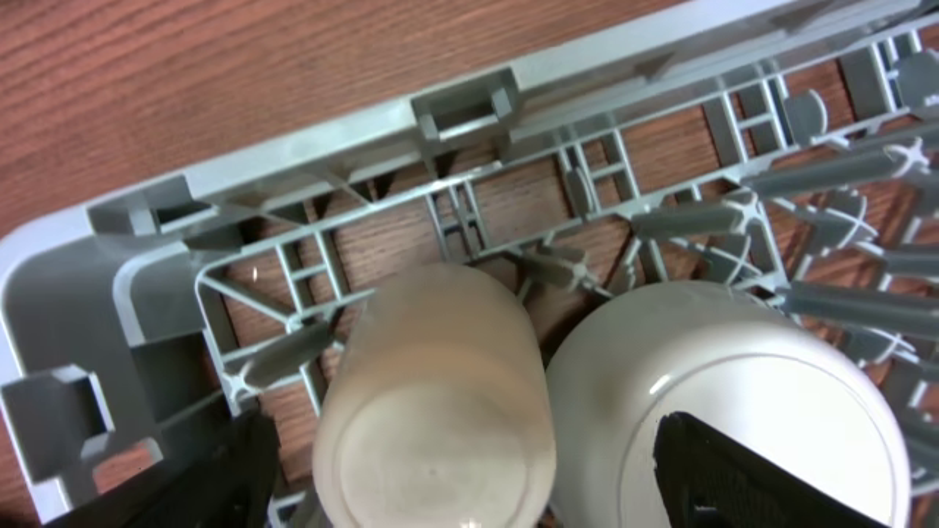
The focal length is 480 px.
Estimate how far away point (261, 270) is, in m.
0.225
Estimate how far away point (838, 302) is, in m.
0.182
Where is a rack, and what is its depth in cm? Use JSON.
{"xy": [295, 220], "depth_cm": 20.3}
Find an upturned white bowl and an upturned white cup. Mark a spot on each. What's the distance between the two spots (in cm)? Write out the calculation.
Upturned white bowl: at (704, 383), depth ≈ 13.6 cm
Upturned white cup: at (433, 411), depth ≈ 10.6 cm
Offset in the image plane ≈ 7.6 cm
Depth offset = 13.6 - 10.6 = 3.0 cm
Total distance = √(offset in the image plane² + depth offset²) = √(7.6² + 3.0²) = 8.2 cm
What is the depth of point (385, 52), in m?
0.233
